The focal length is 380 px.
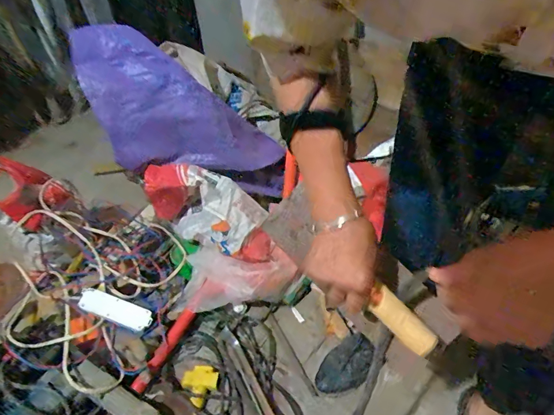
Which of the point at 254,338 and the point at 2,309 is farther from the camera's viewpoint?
the point at 2,309

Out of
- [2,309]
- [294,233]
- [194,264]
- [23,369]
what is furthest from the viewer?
[2,309]

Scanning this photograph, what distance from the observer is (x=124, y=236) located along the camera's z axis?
1.188m

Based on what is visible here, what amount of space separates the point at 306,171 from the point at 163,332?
0.680 metres

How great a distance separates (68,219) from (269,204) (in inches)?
20.83

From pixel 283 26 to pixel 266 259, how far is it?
67.6 centimetres

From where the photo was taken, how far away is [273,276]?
914mm

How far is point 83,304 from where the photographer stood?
2.919ft

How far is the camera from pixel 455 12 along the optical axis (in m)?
0.257

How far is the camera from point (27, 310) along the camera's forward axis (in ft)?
3.406

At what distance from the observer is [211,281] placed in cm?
97.8

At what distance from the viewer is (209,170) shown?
1003mm

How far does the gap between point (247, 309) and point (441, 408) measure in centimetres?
47.4

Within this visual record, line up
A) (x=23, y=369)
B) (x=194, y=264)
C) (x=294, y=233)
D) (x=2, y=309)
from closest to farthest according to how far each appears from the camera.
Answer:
1. (x=294, y=233)
2. (x=23, y=369)
3. (x=194, y=264)
4. (x=2, y=309)

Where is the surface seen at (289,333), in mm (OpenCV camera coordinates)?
(31, 305, 930)

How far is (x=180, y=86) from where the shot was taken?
3.417ft

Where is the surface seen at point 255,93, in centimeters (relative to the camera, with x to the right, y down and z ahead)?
(-7.3, -39.7, 133.2)

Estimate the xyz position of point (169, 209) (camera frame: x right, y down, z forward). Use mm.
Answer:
(-277, 5, 993)

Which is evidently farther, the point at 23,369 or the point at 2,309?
the point at 2,309

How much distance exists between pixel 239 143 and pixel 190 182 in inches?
9.77

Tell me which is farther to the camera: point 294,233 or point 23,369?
point 23,369

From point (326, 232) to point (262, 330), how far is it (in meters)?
0.596

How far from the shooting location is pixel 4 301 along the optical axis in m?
1.131
